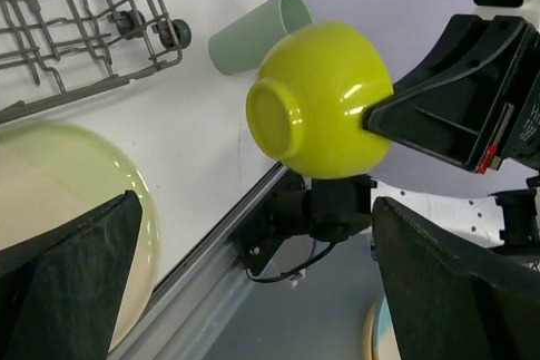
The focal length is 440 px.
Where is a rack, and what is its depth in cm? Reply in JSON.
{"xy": [9, 11], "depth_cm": 37.7}
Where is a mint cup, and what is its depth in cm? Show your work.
Position in the image: (242, 45)
Opposite edges: (215, 64), (306, 5)
Size in pixels = √((306 − 215)² + (64 − 5)²) = 108 px
Physical size ≈ 14.4 cm
Depth = focal length × physical size ÷ size in pixels = 440 × 14.4 ÷ 108 = 58.7 cm
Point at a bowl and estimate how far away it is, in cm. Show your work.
Position in the image: (318, 81)
Opposite edges: (319, 22), (319, 178)
Size in pixels = 178 − 22 = 156 px
Physical size ≈ 10.0 cm
Depth = focal length × physical size ÷ size in pixels = 440 × 10.0 ÷ 156 = 28.2 cm
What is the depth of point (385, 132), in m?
0.262
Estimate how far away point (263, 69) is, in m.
0.282
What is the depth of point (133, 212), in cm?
14.6
